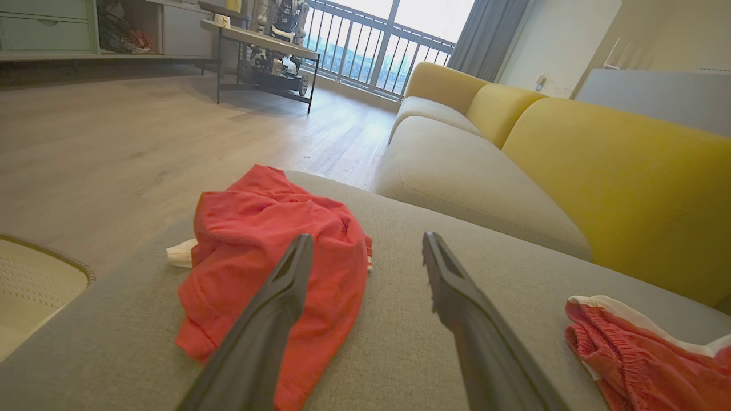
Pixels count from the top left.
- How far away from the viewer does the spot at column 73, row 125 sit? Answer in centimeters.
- around 111.7 centimeters
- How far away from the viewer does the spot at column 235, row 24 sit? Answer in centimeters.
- around 250.2 centimeters
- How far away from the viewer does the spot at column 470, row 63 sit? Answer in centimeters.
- around 330.6 centimeters
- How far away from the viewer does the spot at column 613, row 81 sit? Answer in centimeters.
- around 135.6 centimeters
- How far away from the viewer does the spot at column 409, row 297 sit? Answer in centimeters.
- around 28.5 centimeters
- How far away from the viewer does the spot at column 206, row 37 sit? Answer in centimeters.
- around 223.7 centimeters
